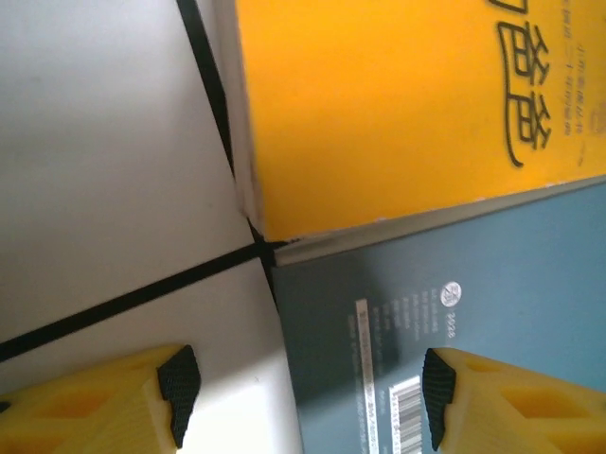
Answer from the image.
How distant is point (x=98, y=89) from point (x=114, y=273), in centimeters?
3.8cm
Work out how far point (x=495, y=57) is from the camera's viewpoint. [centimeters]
8.7cm
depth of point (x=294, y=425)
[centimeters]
11.0cm
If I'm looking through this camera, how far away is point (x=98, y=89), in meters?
0.072m
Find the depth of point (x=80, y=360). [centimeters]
8.2cm
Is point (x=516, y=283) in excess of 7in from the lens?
No
